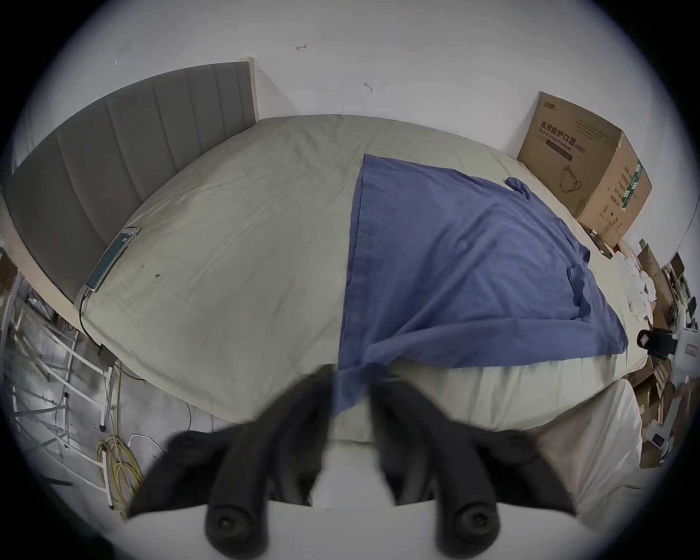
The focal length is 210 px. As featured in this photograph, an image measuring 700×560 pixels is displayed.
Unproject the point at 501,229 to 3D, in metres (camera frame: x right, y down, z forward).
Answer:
(0.282, -0.095, 0.312)

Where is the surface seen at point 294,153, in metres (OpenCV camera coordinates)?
(-0.141, -0.321, 0.446)

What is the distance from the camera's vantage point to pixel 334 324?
0.191m

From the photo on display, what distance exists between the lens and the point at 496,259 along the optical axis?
26.2cm

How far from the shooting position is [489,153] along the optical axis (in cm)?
69.1

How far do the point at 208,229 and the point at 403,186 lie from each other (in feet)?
1.131

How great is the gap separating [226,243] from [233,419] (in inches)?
8.55

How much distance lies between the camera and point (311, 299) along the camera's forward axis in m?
0.207

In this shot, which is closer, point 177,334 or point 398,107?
point 177,334

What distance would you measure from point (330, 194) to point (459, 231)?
0.218m

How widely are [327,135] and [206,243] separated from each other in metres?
0.521

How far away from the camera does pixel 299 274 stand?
0.224m

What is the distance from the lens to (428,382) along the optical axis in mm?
163

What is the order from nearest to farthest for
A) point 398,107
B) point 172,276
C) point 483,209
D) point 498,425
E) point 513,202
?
point 498,425
point 172,276
point 483,209
point 513,202
point 398,107

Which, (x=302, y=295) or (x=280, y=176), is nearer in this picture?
(x=302, y=295)

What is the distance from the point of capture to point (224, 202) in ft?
1.020

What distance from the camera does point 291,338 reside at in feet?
0.591

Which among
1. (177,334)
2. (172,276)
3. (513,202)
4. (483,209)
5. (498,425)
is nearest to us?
(498,425)

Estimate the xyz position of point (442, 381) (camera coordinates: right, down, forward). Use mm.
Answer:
(84, 92, 163)

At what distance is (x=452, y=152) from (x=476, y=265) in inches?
21.75

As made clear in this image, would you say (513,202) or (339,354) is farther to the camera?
(513,202)

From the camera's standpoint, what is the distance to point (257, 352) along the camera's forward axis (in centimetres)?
16.9

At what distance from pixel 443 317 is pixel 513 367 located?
10.4 centimetres
